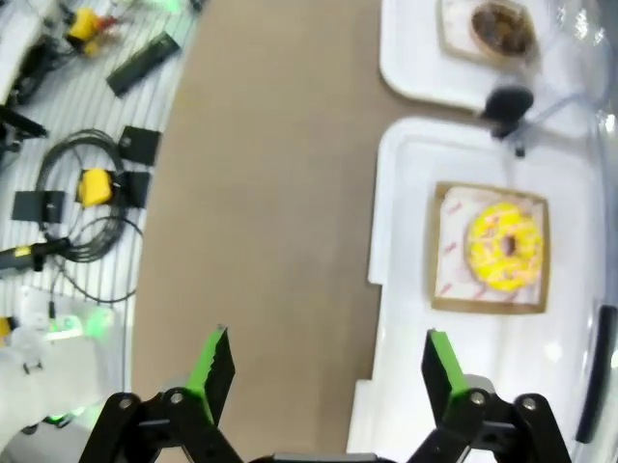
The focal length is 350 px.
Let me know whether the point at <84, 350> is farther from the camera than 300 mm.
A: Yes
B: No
A
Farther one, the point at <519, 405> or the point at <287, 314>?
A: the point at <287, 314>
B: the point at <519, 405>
A
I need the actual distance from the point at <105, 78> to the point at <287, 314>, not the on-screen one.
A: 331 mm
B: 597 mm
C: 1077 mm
B
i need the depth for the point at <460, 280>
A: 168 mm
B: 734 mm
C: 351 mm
C
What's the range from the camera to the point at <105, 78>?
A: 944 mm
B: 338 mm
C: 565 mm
C
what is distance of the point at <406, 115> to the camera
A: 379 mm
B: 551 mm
A
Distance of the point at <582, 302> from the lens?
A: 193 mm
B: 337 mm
B
